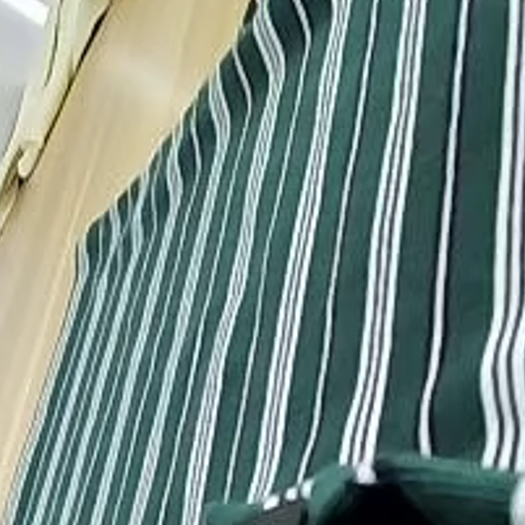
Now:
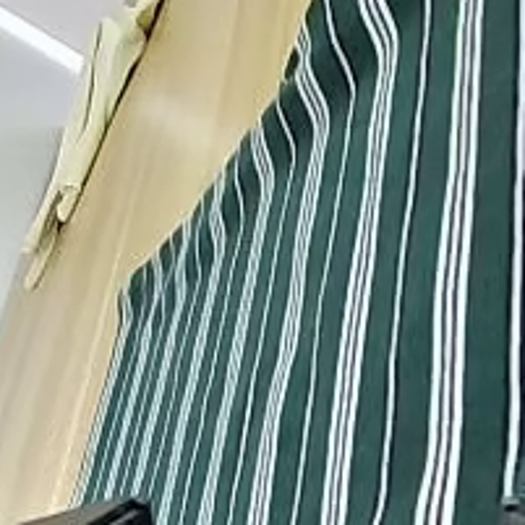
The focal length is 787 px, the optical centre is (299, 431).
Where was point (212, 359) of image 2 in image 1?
[164, 305]
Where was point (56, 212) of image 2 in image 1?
[16, 169]
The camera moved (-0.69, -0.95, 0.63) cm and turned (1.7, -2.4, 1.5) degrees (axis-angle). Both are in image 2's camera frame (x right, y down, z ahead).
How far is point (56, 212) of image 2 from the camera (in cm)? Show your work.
In image 1: (16, 169)
Lens distortion: small
Corrected for the turn = (16, 169) rotated by (-1.7, 2.4, -1.5) degrees = (49, 205)
Disparity in x = 49 - 56 = -7 px, too small to triangulate
Depth by eye ≈ 75.6 cm
